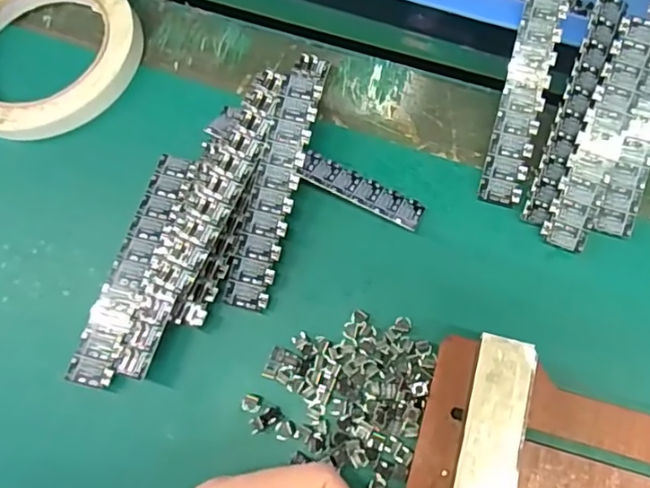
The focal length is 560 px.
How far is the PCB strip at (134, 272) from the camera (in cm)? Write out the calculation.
Opposite edges: (174, 157), (85, 385)
Physical span ~ 11.4 cm
Span in the image = sqrt((174 - 85)**2 + (385 - 157)**2) = 245 px
Distance = focal length * physical span / span in the image = 560 * 11.4 / 245 = 26.1 cm
